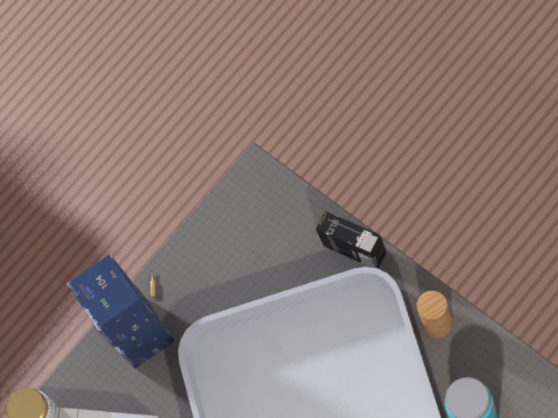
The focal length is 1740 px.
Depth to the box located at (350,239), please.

In camera coordinates, the box located at (350,239) has a depth of 2.35 m.

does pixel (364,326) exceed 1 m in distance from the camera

Yep.

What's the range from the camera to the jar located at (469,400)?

The range from the camera to the jar located at (469,400) is 2.18 m.

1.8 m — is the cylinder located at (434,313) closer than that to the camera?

Nope.

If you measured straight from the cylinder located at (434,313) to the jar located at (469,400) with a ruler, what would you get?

The actual distance between the cylinder located at (434,313) and the jar located at (469,400) is close to 0.15 m.

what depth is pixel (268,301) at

Seen from the camera, pixel (268,301) lies at a depth of 2.36 m.

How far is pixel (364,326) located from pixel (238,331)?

Straight-line distance, pixel (364,326) to pixel (238,331): 0.18 m.

